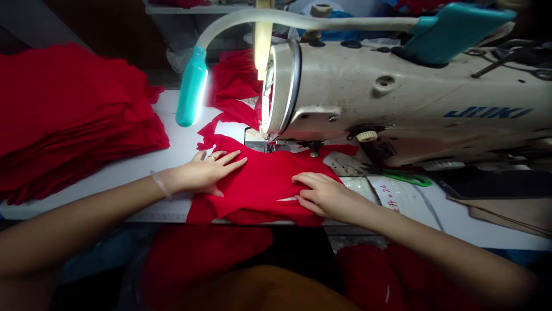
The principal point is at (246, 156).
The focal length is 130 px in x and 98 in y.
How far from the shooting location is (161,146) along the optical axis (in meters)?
0.327

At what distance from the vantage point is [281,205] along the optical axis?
264 mm

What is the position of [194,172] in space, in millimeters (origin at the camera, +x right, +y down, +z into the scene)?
(-80, 32, 205)

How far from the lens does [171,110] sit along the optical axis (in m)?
0.414

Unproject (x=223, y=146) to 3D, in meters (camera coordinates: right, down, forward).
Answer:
(-0.059, -0.034, 0.338)

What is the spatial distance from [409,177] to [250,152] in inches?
14.07

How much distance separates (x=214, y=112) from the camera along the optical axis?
40.2cm

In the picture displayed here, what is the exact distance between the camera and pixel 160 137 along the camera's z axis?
0.317m

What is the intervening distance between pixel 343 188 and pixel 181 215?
0.312 meters

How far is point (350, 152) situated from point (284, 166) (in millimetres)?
181

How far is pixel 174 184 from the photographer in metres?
0.181

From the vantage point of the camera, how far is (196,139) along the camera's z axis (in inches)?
14.11

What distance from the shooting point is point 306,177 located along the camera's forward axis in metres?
0.246

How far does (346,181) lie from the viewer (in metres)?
0.299

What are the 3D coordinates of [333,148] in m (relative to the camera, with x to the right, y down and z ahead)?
(0.221, -0.030, 0.341)

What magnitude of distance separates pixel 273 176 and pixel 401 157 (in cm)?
25.2

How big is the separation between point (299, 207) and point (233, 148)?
22.5cm
